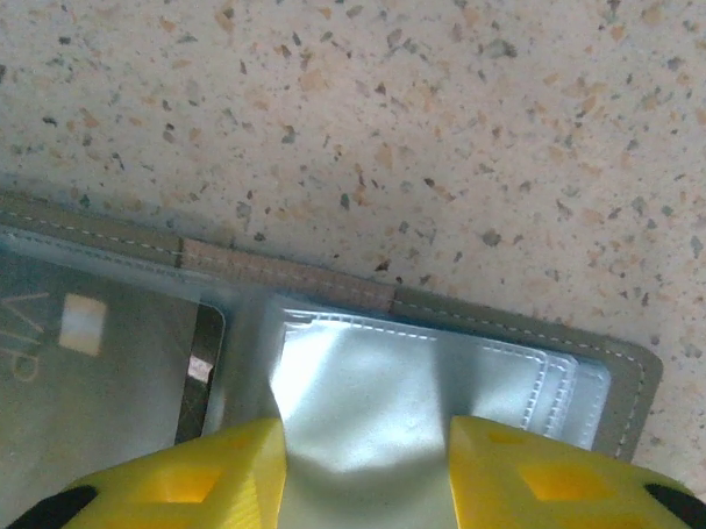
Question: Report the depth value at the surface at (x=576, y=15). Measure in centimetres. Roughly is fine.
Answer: 9

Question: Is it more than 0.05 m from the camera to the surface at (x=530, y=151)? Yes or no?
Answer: Yes.

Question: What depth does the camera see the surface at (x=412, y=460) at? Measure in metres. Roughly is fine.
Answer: 0.10

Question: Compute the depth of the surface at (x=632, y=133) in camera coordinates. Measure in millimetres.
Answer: 89

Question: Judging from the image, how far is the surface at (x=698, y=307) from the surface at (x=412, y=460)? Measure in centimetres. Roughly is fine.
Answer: 7

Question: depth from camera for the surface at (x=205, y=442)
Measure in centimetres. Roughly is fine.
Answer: 8

